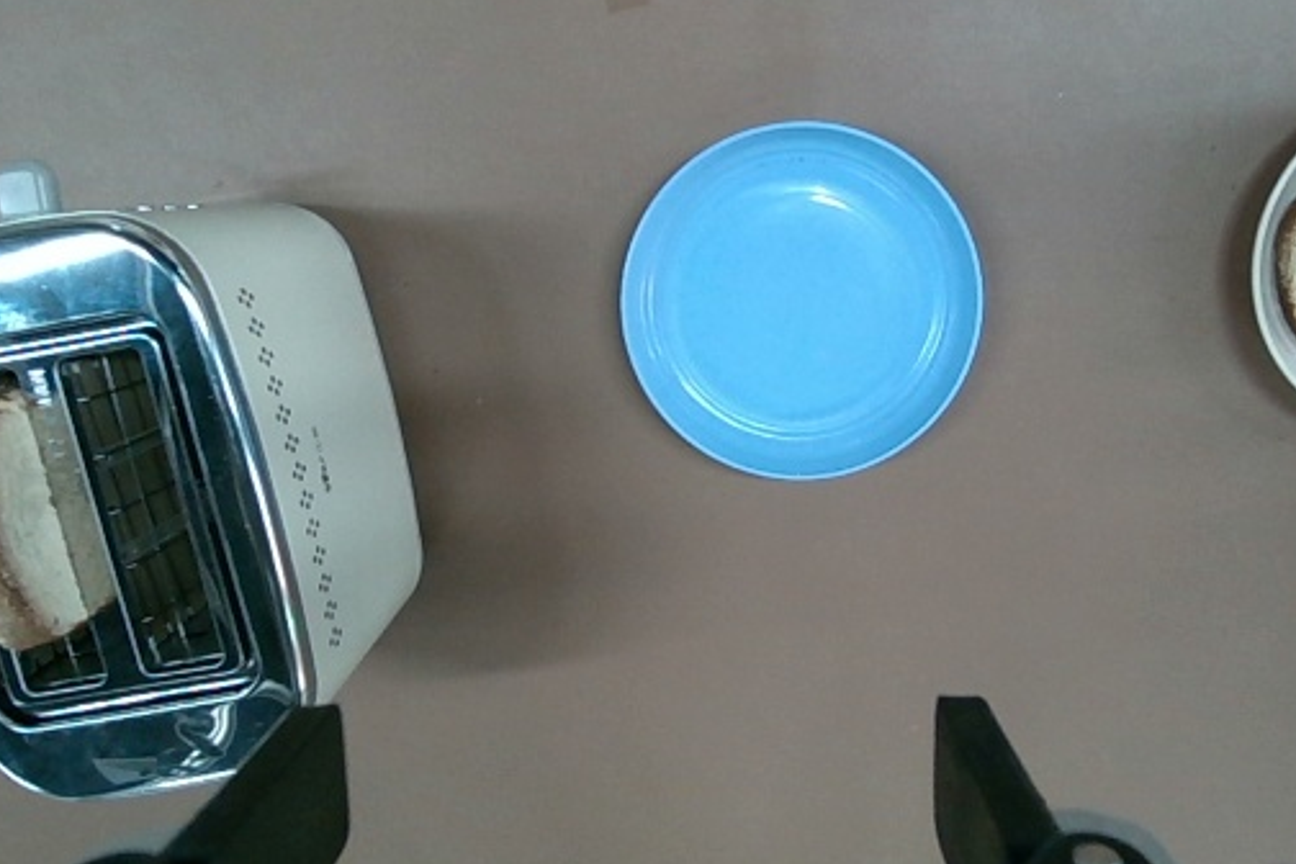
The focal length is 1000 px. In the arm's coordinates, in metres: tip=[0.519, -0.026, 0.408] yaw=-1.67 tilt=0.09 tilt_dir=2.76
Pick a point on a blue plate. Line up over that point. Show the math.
Blue plate: at (801, 276)
Where the gripper would land: (711, 326)
Error right in the image ≈ 0.052 m
Error up in the image ≈ 0.027 m
Image right, in the arm's axes = (cos(yaw), sin(yaw)) = (cos(-1.67), sin(-1.67)) = (-0.099, -0.995)
Image up, in the arm's axes = (-sin(yaw), cos(yaw)) = (0.995, -0.099)
Move = error right · image right + error up · image up = 0.052 · (-0.099, -0.995) + 0.027 · (0.995, -0.099) = (0.022, -0.054) m
Goal = tip + move = (0.519, -0.026) + (0.022, -0.054) = (0.541, -0.080) m
Distance to move = √(0.022² + (-0.054)²) = 0.058 m
Already lined up (within 0.02 m)? 0.058 ≥ 0.02, so no
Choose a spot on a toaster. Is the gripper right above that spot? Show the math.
Toaster: at (191, 348)
Where the gripper would land: (711, 326)
Error right in the image ≈ -0.203 m
Error up in the image ≈ 0.023 m, after correcting for the viewing angle (in raw pixels, the point is below the landing spot)
Image right, in the arm's axes = (cos(yaw), sin(yaw)) = (cos(-1.67), sin(-1.67)) = (-0.099, -0.995)
Image up, in the arm's axes = (-sin(yaw), cos(yaw)) = (0.995, -0.099)
Move = error right · image right + error up · image up = -0.203 · (-0.099, -0.995) + 0.023 · (0.995, -0.099) = (0.043, 0.200) m
Goal = tip + move = (0.519, -0.026) + (0.043, 0.200) = (0.562, 0.174) m
Distance to move = √(0.043² + 0.200²) = 0.205 m
Lined up (within 0.02 m)? 0.205 ≥ 0.02, so no
